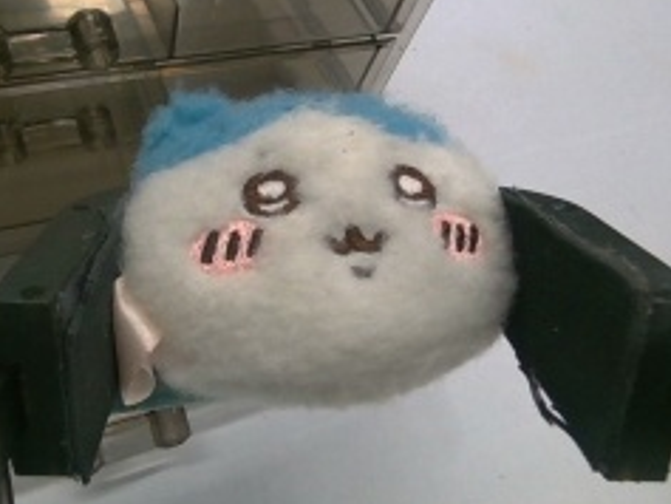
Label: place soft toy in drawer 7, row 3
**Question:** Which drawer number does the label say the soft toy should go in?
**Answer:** Drawer 7

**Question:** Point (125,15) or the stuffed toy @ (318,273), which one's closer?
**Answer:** stuffed toy @ (318,273)

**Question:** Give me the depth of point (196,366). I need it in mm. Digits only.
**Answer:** 73

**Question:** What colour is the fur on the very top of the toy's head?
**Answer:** Blue

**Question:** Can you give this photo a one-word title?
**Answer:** Plush

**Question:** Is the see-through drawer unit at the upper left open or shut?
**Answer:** It looks shut

